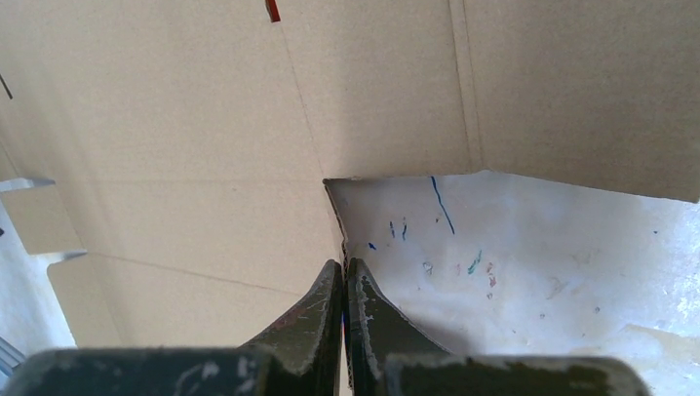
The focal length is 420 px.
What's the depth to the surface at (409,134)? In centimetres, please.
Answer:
15.3 centimetres
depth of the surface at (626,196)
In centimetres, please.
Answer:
12.2 centimetres
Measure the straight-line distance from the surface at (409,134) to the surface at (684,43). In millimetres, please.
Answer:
81 millimetres
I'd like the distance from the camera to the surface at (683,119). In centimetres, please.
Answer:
10.7 centimetres
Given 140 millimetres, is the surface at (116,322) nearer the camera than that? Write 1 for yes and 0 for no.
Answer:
0
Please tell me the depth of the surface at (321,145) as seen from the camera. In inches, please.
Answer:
7.0 inches
